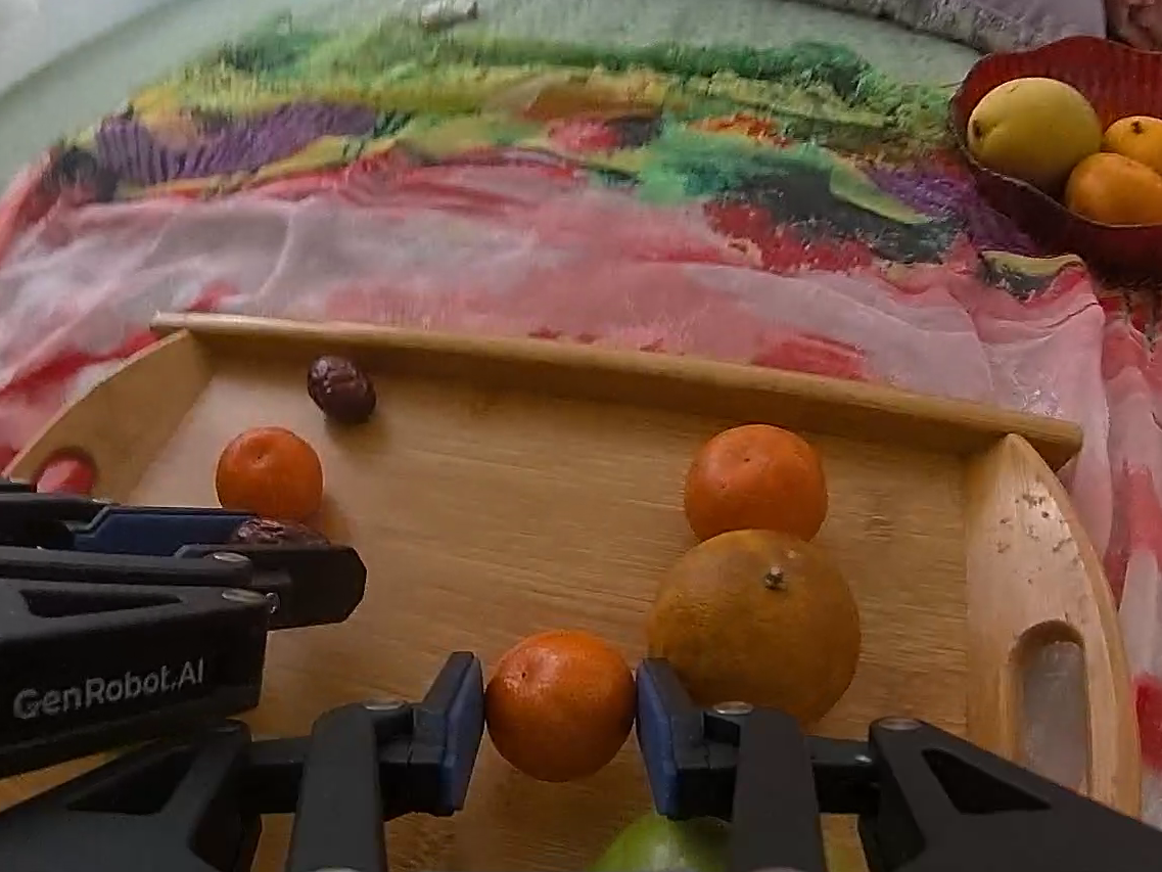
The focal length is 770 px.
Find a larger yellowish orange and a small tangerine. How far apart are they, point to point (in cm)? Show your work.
Larger yellowish orange: pixel (754, 624), depth ≈ 15.8 cm
Small tangerine: pixel (559, 704), depth ≈ 13.3 cm
Gap in the image plane ≈ 4.3 cm
Depth gap = 15.8 - 13.3 = 2.5 cm
Distance = √(gap in the image plane² + depth gap²) = √(4.3² + 2.5²) = 5.0 cm
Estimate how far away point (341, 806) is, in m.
0.071
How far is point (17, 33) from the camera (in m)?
0.915
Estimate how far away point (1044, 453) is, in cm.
21.5
